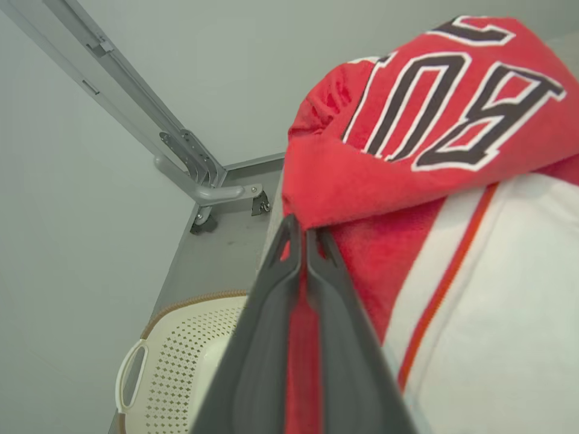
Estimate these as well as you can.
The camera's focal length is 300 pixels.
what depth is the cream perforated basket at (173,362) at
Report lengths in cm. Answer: roughly 56.6 cm
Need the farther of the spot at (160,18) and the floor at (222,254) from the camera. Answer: the floor at (222,254)
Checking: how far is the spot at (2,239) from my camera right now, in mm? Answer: roughly 451 mm
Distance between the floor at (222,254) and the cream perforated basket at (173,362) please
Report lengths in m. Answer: roughly 0.300 m
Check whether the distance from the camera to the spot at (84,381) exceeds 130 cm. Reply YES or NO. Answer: NO
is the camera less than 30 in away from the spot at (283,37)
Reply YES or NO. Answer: YES
